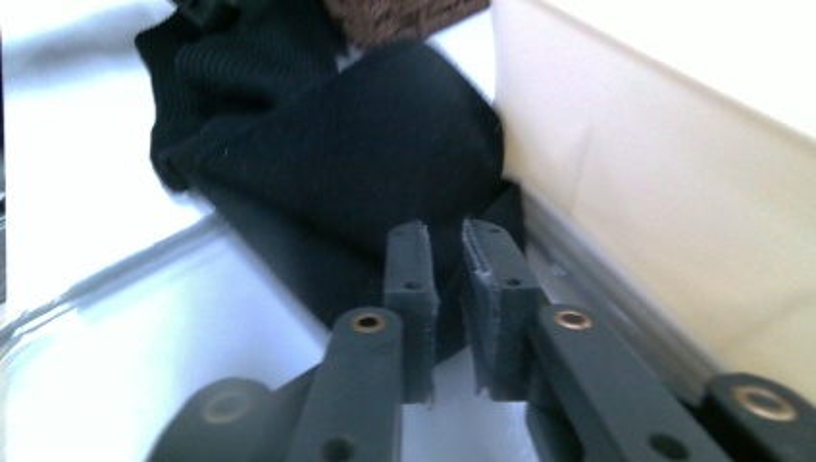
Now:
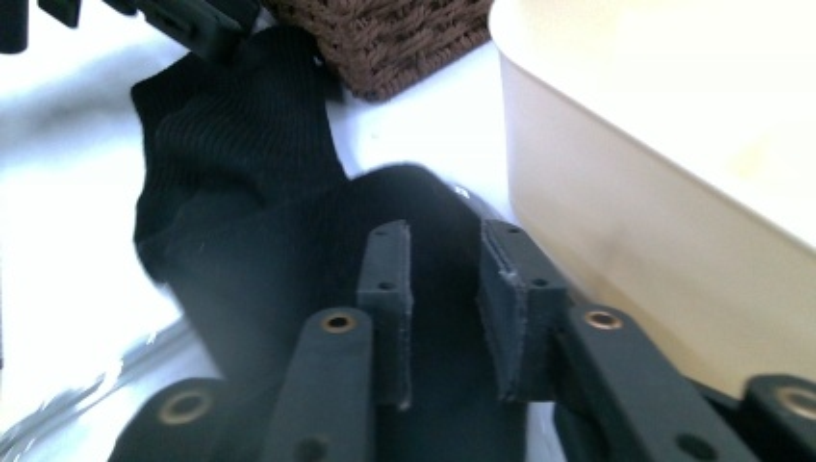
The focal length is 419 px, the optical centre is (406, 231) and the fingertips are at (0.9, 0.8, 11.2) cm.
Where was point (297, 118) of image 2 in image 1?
[307, 61]
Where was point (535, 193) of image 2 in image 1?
[526, 111]
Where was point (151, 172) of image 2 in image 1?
[162, 104]
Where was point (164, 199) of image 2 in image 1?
[179, 125]
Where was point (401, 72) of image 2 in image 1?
[401, 29]
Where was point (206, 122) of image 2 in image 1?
[222, 53]
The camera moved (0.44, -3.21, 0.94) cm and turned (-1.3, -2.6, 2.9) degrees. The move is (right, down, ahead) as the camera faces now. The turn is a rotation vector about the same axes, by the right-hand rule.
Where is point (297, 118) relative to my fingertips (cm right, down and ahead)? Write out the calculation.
Match in image 1: (307, 61)
Lens distortion: small
Without the rotation = (307, 61) rotated by (1.3, 2.6, -2.9) degrees = (317, 56)
Parallax in y = 56 − 118 = -62 px
Pixels from centre = 56 − 231 = -175 px
Depth = (focal length × move down − pixels from centre × move ahead) / parallax = (419 × (-3.21) − (-175) × 0.94) / (-62) = (-1344.99 − (-164.5)) / (-62) = -1180.49 / (-62) = 19.0 cm
Right of the camera = (x − centre x) × depth / focal length = (297 − 406) × 19.0 / 419 = -4.9 cm
Down from the camera = (y − centre y) × depth / focal length = (118 − 231) × 19.0 / 419 = -5.1 cm
Offset = (right, down, depth) − fingertips = (-4.9, -5.1, 19.0) − (0.9, 0.8, 11.2) = (-5.8, -5.9, 7.8) cm
Would the fingertips close on that exact spot? no
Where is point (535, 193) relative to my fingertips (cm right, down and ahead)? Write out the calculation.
Match in image 1: (526, 111)
Lens distortion: small
Without the rotation = (526, 111) rotated by (1.3, 2.6, -2.9) degrees = (541, 92)
Parallax in y = 92 − 193 = -101 px
Pixels from centre = 92 − 231 = -139 px
Depth = (focal length × move down − pixels from centre × move ahead) / parallax = (419 × (-3.21) − (-139) × 0.94) / (-101) = (-1344.99 − (-130.66)) / (-101) = -1214.33 / (-101) = 12.0 cm
Right of the camera = (x − centre x) × depth / focal length = (535 − 406) × 12.0 / 419 = 3.7 cm
Down from the camera = (y − centre y) × depth / focal length = (193 − 231) × 12.0 / 419 = -1.1 cm
Offset = (right, down, depth) − fingertips = (3.7, -1.1, 12.0) − (0.9, 0.8, 11.2) = (2.8, -1.9, 0.8) cm
Would the fingertips close on that exact spot? maybe
